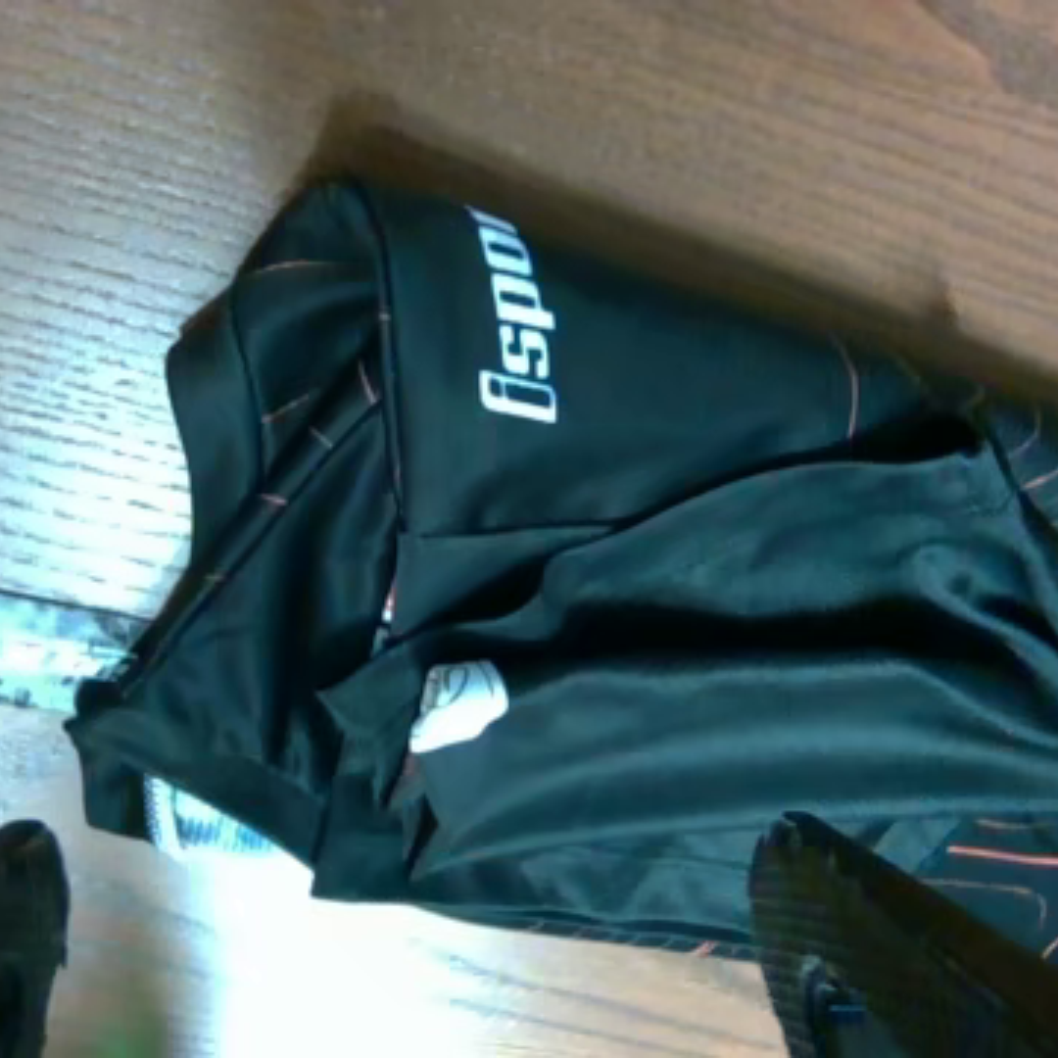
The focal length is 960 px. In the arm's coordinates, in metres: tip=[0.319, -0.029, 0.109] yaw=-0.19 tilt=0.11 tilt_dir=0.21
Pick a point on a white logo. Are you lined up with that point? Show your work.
White logo: pixel (515, 395)
Where the gripper would land: (355, 478)
Error right in the image ≈ 0.030 m
Error up in the image ≈ 0.021 m
Image right, in the arm's axes = (cos(yaw), sin(yaw)) = (cos(-0.19), sin(-0.19)) = (0.982, -0.189)
Image up, in the arm's axes = (-sin(yaw), cos(yaw)) = (0.189, 0.982)
Move = error right · image right + error up · image up = 0.030 · (0.982, -0.189) + 0.021 · (0.189, 0.982) = (0.033, 0.015) m
Goal = tip + move = (0.319, -0.029) + (0.033, 0.015) = (0.352, -0.014) m
Length of the move = √(0.033² + 0.015²) = 0.036 m
Lined up (within 0.02 m)? 0.036 ≥ 0.02, so no
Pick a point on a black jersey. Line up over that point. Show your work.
Black jersey: pixel (653, 577)
Where the gripper would land: (355, 478)
Error right in the image ≈ 0.065 m
Error up in the image ≈ -0.023 m
Image right, in the arm's axes = (cos(yaw), sin(yaw)) = (cos(-0.19), sin(-0.19)) = (0.982, -0.189)
Image up, in the arm's axes = (-sin(yaw), cos(yaw)) = (0.189, 0.982)
Move = error right · image right + error up · image up = 0.065 · (0.982, -0.189) + (-0.023) · (0.189, 0.982) = (0.059, -0.035) m
Goal = tip + move = (0.319, -0.029) + (0.059, -0.035) = (0.378, -0.064) m
Length of the move = √(0.059² + (-0.035)²) = 0.069 m
Lined up before the move (within 0.02 m)? 0.069 ≥ 0.02, so no
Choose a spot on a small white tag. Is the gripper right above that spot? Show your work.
Small white tag: pixel (465, 689)
Where the gripper would land: (355, 478)
Error right in the image ≈ 0.023 m
Error up in the image ≈ -0.044 m
Image right, in the arm's axes = (cos(yaw), sin(yaw)) = (cos(-0.19), sin(-0.19)) = (0.982, -0.189)
Image up, in the arm's axes = (-sin(yaw), cos(yaw)) = (0.189, 0.982)
Move = error right · image right + error up · image up = 0.023 · (0.982, -0.189) + (-0.044) · (0.189, 0.982) = (0.014, -0.048) m
Goal = tip + move = (0.319, -0.029) + (0.014, -0.048) = (0.333, -0.077) m
Length of the move = √(0.014² + (-0.048)²) = 0.050 m
Lined up (within 0.02 m)? 0.050 ≥ 0.02, so no
